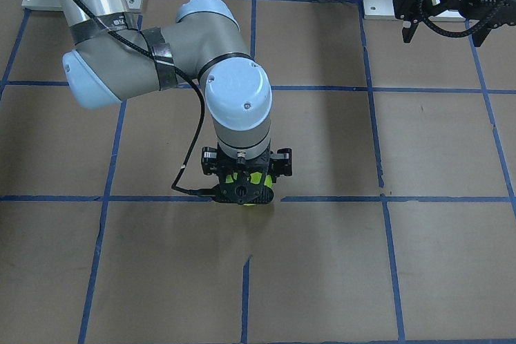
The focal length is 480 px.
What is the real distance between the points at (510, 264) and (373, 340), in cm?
27.3
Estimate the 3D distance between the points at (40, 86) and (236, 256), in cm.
52.0
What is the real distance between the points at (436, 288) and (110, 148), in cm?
62.5
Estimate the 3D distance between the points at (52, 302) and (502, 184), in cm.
79.7
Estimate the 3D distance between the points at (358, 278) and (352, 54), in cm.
46.6
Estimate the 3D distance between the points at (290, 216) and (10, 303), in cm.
46.0
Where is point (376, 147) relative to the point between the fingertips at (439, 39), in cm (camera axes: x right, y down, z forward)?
-2.6, 15.2, 29.8
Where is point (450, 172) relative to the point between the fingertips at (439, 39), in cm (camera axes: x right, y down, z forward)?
10.7, 19.8, 28.0
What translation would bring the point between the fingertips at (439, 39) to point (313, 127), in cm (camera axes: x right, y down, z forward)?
-14.7, 11.4, 31.4
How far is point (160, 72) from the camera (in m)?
0.592
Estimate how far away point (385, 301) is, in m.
0.777
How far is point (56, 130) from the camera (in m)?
0.903
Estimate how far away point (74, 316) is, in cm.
74.4
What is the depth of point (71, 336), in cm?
73.0
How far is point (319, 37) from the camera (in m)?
1.042
